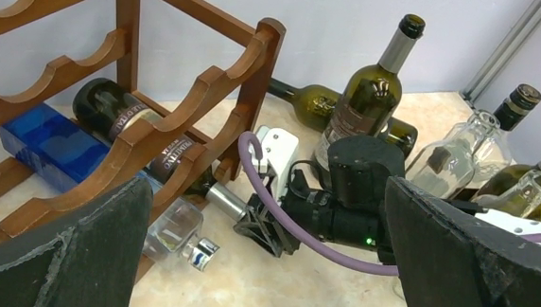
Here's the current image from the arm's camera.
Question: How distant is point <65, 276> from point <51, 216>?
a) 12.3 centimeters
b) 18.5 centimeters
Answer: b) 18.5 centimeters

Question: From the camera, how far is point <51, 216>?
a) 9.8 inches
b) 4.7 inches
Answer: a) 9.8 inches

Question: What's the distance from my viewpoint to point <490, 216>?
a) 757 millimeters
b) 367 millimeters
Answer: b) 367 millimeters

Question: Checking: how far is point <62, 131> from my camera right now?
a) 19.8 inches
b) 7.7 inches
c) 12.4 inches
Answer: a) 19.8 inches

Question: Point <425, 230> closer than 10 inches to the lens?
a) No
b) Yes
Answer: b) Yes

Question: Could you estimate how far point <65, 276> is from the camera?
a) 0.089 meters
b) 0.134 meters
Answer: a) 0.089 meters

